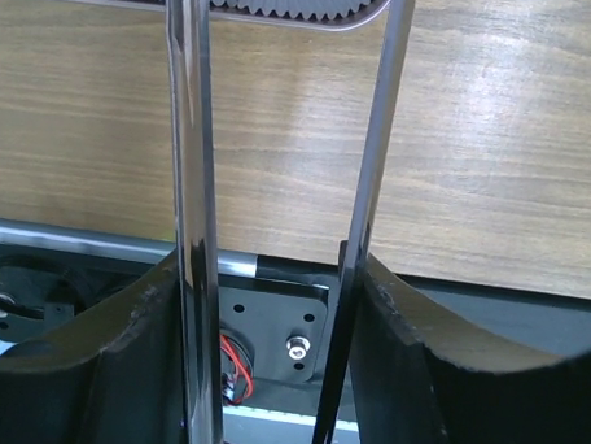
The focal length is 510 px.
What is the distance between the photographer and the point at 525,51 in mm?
218

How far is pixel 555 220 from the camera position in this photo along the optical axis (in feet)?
0.869

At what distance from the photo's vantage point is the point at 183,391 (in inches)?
4.84

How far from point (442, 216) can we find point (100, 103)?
0.180 metres

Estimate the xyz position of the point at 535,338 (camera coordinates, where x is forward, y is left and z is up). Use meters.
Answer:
(0.309, -0.142, -0.068)

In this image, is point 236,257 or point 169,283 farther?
point 236,257

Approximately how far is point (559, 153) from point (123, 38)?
0.210 meters

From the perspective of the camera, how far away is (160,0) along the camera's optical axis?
0.573ft

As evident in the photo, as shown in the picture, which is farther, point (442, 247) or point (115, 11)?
point (442, 247)

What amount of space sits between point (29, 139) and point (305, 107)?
0.457ft

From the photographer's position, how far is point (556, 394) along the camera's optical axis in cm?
4.4

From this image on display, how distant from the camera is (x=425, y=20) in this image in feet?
0.694

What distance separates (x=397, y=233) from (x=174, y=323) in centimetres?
17.9

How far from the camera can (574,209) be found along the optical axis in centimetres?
26.1

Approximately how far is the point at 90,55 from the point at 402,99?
0.144m

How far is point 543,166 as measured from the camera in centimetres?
24.9

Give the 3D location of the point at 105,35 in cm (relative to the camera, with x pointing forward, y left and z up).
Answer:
(21.7, 8.5, 8.3)

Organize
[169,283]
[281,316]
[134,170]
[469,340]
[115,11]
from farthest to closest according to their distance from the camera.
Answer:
[281,316]
[134,170]
[115,11]
[169,283]
[469,340]

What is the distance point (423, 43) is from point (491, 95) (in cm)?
4.1

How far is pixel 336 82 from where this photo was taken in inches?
8.95

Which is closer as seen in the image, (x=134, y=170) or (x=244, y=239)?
(x=134, y=170)

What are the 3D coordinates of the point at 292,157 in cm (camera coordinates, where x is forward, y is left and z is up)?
(24.9, 0.2, 3.2)

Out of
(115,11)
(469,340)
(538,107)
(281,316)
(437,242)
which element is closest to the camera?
(469,340)
